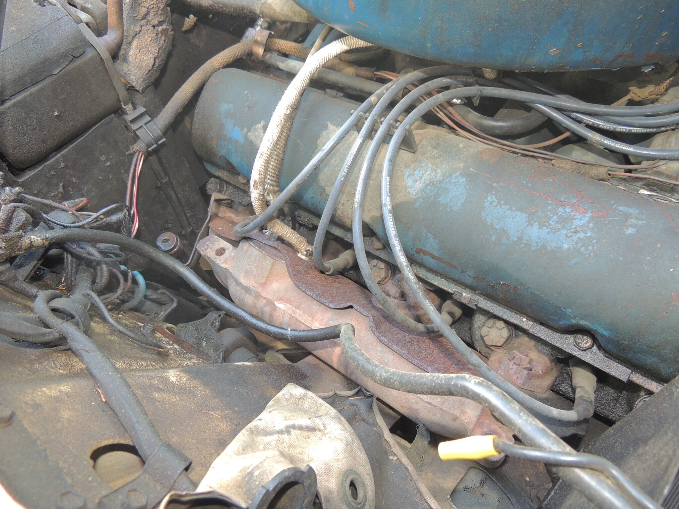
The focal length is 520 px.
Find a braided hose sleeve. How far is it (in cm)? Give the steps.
Location: (280, 138)
Endpoints: (268, 228), (331, 43)
Span in the image = √((331 - 268)² + (228 - 43)²) = 195 px
Physical span ≈ 21.5 cm
Depth = focal length × physical span / span in the image = 520 × 21.5 / 195 = 57.3 cm
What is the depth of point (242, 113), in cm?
64.3
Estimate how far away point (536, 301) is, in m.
0.48
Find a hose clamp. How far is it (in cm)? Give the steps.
Location: (145, 128)
Endpoints: (132, 112), (159, 146)
Span in the image = √((159 - 132)² + (146 - 112)²) = 43 px
Physical span ≈ 5.7 cm
Depth = focal length × physical span / span in the image = 520 × 5.7 / 43 = 68.9 cm
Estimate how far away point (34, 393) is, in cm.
37.2
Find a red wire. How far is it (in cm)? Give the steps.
Location: (134, 195)
Endpoints: (133, 236), (140, 152)
Span in the image = √((140 - 133)² + (236 - 152)²) = 84 px
Physical span ≈ 11.4 cm
Depth = focal length × physical span / span in the image = 520 × 11.4 / 84 = 70.6 cm
